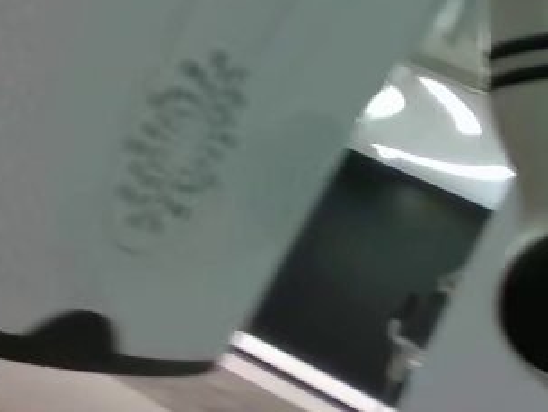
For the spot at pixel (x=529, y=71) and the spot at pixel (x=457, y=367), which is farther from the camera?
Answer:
the spot at pixel (x=457, y=367)
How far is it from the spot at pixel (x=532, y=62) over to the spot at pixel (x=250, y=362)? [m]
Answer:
4.35 m
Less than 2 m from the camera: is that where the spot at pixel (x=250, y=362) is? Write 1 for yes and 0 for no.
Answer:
0
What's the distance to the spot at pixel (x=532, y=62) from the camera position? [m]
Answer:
0.43 m
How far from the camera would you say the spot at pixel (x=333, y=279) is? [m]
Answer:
4.65 m
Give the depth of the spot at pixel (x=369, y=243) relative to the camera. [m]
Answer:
4.61 m
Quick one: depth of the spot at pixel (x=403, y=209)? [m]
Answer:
4.58 m
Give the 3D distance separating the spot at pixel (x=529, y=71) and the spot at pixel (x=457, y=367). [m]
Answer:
0.40 m
